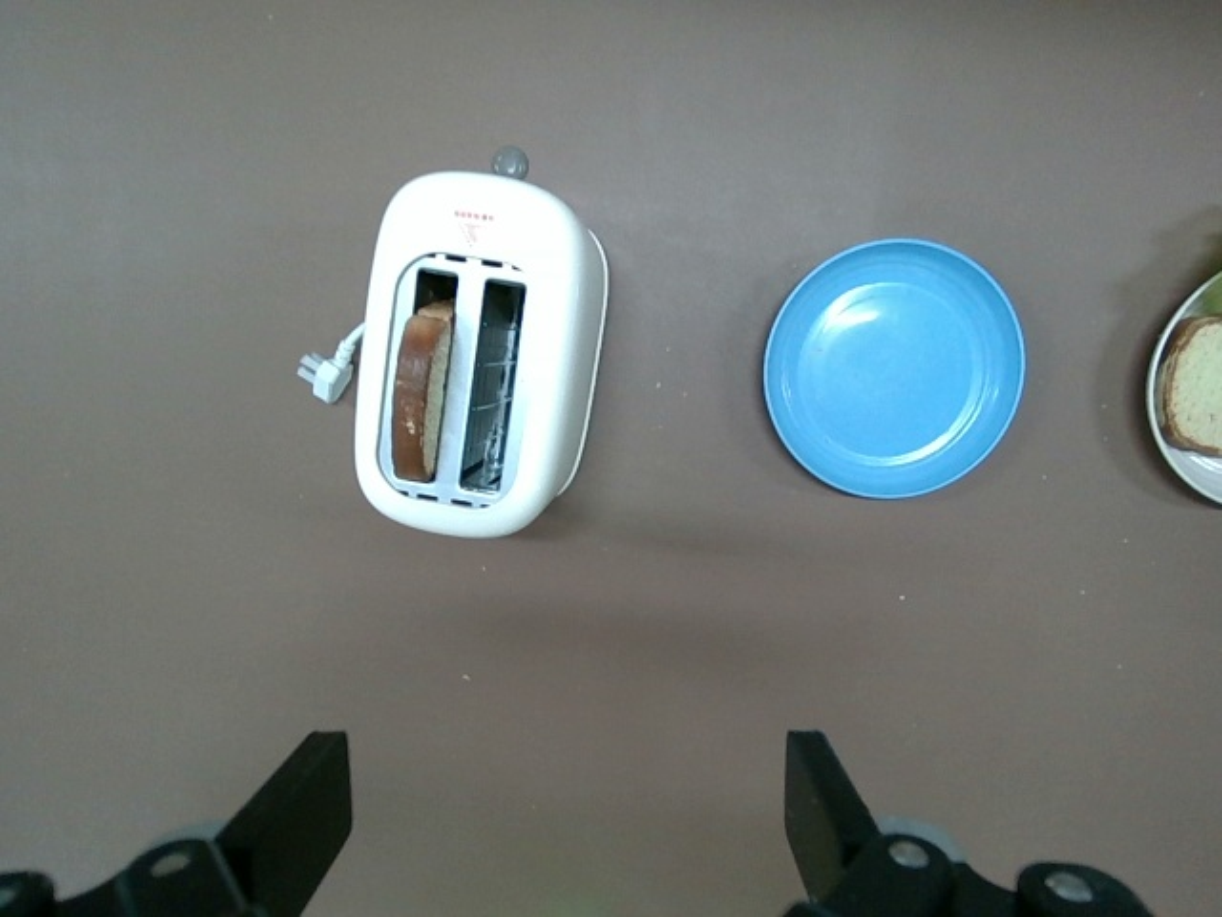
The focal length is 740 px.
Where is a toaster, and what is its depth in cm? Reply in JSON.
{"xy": [489, 276], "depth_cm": 44.5}
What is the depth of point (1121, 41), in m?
0.55
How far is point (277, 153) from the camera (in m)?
0.60
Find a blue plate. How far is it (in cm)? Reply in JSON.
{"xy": [892, 358], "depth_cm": 58.2}
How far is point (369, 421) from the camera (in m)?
0.46
